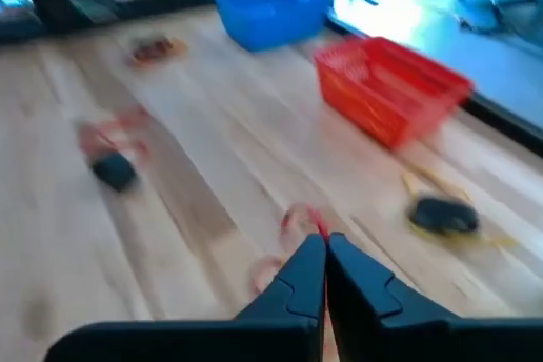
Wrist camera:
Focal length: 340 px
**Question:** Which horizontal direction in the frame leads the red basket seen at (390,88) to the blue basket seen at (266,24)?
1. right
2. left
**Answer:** 2

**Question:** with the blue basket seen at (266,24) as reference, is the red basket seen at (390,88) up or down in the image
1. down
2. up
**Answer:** 1

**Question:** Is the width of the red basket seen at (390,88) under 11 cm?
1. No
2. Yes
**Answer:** 1

